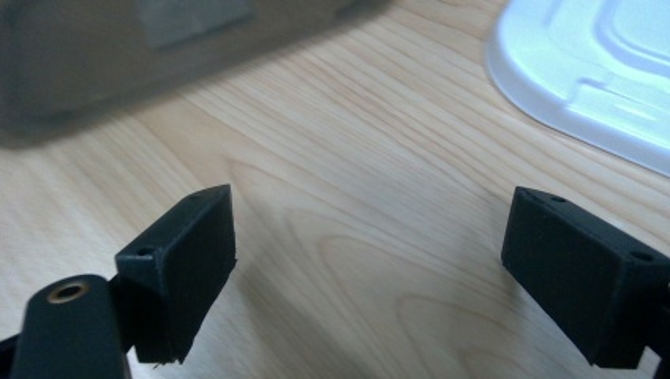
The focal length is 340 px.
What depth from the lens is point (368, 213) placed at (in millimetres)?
113

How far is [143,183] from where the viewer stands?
0.12 meters

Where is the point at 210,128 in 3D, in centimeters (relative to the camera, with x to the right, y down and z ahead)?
(-4.8, -2.4, 13.5)

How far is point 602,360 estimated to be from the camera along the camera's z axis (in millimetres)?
63

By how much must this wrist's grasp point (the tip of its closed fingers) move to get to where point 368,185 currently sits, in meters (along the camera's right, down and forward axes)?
(0.003, -0.008, 0.006)

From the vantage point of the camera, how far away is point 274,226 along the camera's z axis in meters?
0.11

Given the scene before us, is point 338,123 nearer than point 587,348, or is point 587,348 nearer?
point 587,348

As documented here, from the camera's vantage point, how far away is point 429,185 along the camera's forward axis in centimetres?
11.7

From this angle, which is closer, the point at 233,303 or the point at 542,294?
the point at 542,294

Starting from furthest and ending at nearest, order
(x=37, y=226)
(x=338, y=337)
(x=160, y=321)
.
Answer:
(x=37, y=226)
(x=338, y=337)
(x=160, y=321)

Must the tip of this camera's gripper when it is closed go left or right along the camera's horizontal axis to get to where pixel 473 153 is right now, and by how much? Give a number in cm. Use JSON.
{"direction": "right", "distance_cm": 4.0}

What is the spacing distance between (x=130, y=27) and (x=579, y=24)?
20.5cm

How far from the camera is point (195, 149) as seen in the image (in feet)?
0.43

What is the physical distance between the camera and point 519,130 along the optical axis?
12.5 cm

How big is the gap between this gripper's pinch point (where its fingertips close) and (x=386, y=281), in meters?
0.02

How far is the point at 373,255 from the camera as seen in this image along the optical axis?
106 millimetres

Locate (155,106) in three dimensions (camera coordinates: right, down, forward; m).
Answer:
(-0.075, -0.035, 0.143)

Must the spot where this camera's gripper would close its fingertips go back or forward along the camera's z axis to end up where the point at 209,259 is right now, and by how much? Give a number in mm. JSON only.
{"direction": "back", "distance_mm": 38}

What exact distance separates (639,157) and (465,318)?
0.08m

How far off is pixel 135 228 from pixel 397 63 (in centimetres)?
11.9

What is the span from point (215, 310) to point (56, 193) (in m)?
0.08

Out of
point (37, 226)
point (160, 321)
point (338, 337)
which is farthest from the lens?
point (37, 226)

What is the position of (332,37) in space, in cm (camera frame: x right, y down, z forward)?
(-0.1, -6.9, 15.6)

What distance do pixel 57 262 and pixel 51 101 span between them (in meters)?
0.08

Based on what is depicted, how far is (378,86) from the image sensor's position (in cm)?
14.0

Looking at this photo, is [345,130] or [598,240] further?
[345,130]

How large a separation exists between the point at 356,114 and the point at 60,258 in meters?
0.11
